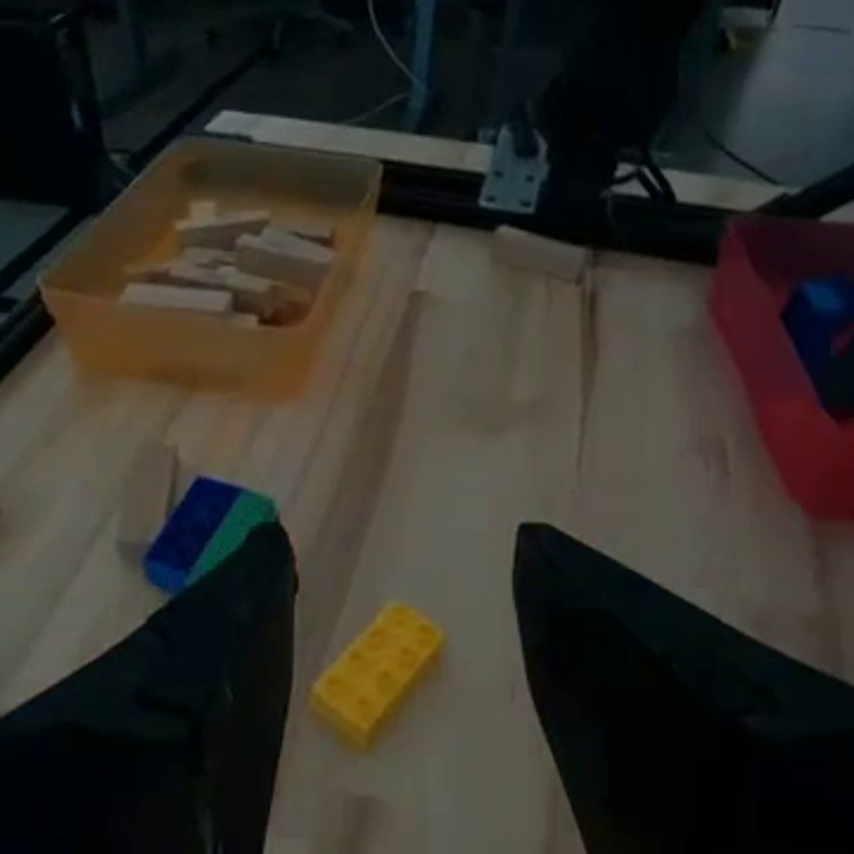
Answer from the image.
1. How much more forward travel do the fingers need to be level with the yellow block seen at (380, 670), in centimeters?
19.9 centimeters
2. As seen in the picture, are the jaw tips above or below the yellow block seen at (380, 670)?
above
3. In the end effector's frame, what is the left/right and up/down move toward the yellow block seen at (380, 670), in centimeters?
0.7 centimeters right and 16.8 centimeters down
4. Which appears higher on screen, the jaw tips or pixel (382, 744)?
the jaw tips
